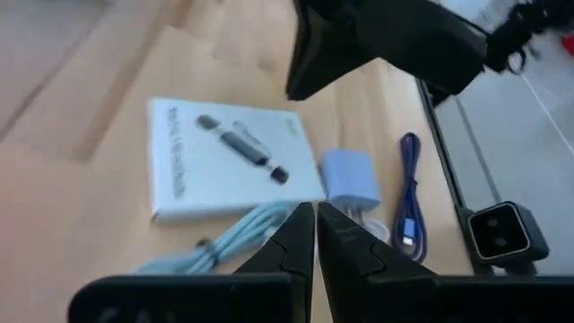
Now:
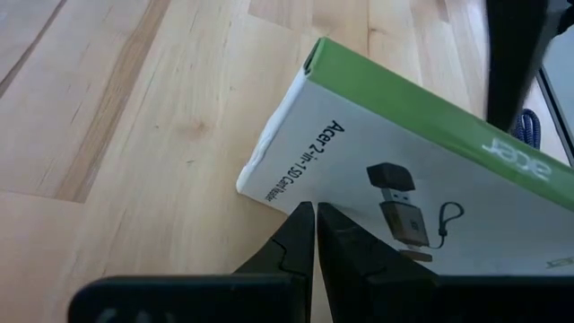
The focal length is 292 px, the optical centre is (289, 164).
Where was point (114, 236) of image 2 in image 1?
[107, 185]
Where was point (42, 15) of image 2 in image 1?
[66, 47]
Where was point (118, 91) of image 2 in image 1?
[115, 97]
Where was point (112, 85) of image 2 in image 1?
[111, 94]
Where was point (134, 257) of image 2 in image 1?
[120, 198]
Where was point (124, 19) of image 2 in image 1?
[122, 53]
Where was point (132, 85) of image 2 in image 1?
[125, 95]
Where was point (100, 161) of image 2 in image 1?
[101, 140]
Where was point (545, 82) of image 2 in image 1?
[431, 119]
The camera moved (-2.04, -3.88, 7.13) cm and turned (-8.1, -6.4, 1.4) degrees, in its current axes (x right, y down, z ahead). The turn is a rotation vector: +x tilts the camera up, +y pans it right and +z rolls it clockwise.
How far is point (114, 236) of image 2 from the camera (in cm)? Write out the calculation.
In image 1: (107, 185)
Lens distortion: small
With the camera's turn undone = (107, 185) rotated by (8.1, 6.4, -1.4) degrees = (150, 147)
Shift in y = 147 - 236 = -89 px
Pixels from centre = 147 - 164 = -17 px
Depth = (focal length × move down - pixels from centre × move ahead) / shift = (292 × (-3.88) - (-17) × 7.13) / (-89) = (-1132.96 - (-121.21)) / (-89) = -1011.75 / (-89) = 11.4 cm
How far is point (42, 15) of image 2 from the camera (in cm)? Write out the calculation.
In image 1: (66, 47)
Lens distortion: small
With the camera's turn undone = (66, 47) rotated by (8.1, 6.4, -1.4) degrees = (98, 13)
Shift in x = 98 - 42 = 56 px
Pixels from centre = 98 - 289 = -191 px
Depth = (focal length × move right - pixels from centre × move ahead) / shift = (292 × (-2.04) - (-191) × 7.13) / 56 = (-595.68 - (-1361.83)) / 56 = 766.15 / 56 = 13.7 cm
